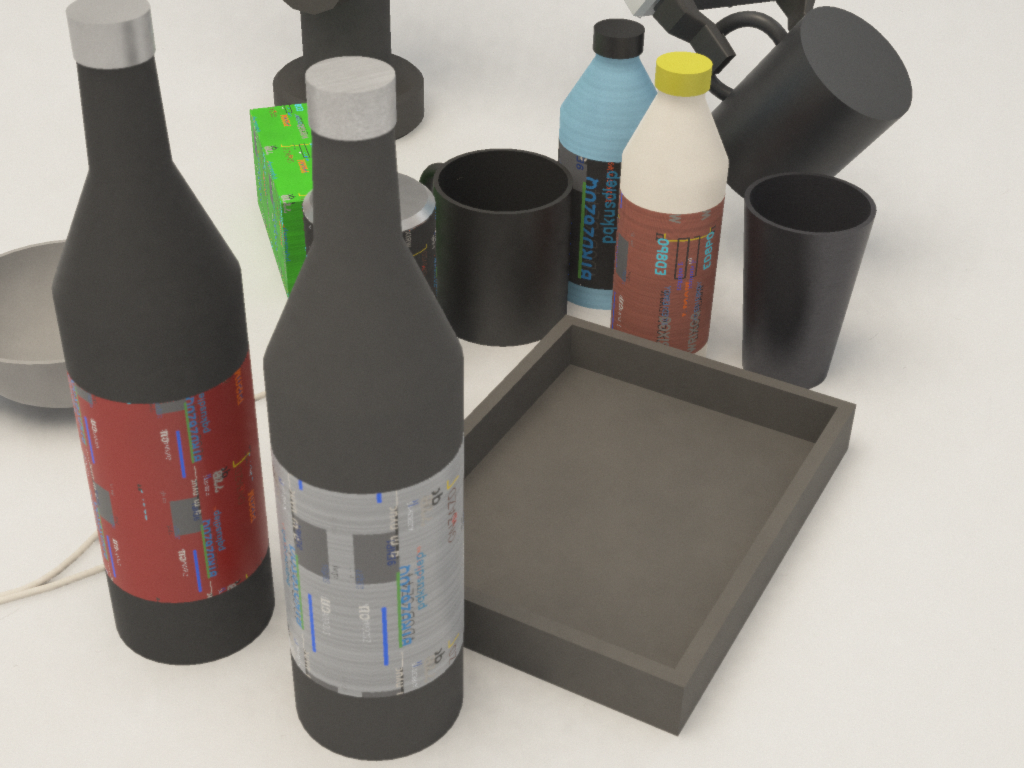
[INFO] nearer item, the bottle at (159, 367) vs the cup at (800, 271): The bottle.
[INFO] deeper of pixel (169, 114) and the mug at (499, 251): Pixel (169, 114).
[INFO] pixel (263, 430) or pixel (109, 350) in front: Pixel (109, 350).
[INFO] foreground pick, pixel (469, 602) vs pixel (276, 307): Pixel (469, 602).
